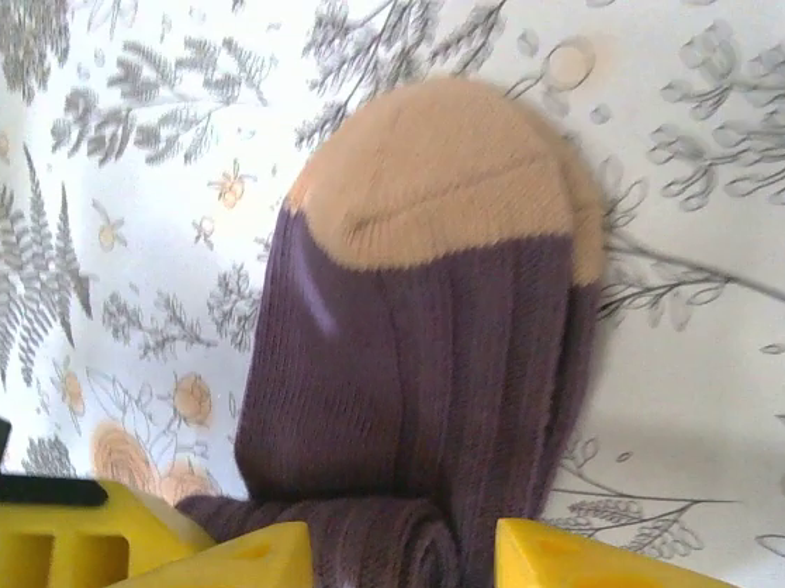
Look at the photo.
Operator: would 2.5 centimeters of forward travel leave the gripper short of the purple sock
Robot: yep
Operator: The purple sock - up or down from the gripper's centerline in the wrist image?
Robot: Up, in its own frame.
